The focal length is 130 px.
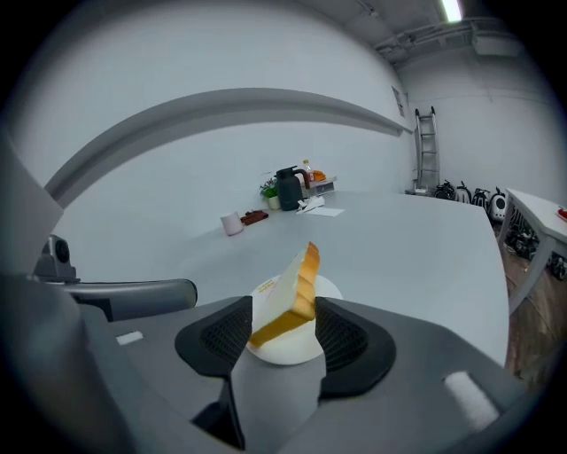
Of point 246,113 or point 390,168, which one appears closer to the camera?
point 246,113

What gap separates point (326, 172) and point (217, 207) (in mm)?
859

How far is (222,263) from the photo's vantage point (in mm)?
356

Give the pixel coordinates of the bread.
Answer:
(289, 297)

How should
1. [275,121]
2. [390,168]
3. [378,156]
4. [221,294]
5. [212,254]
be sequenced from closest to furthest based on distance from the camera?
1. [221,294]
2. [212,254]
3. [275,121]
4. [378,156]
5. [390,168]

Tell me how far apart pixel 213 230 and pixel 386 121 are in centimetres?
235.1

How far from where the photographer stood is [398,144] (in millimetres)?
1593

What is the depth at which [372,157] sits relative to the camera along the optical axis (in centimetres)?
129.3

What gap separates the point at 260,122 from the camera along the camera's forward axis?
71.5cm

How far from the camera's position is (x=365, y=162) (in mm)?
1242

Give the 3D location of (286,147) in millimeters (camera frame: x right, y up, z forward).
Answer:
(18, 547, 830)

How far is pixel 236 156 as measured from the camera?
70.4 centimetres

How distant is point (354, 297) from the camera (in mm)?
170

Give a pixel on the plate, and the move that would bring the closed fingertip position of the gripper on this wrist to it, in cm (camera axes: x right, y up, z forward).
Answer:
[289, 352], offset (1.3, -9.2, 1.6)

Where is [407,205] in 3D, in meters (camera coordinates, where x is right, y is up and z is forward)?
(0.455, 0.085, 0.389)

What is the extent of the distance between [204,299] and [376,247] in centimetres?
37.9

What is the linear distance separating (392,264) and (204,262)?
49.5cm

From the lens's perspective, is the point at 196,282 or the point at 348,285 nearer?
the point at 348,285

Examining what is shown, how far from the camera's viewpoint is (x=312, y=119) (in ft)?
2.828
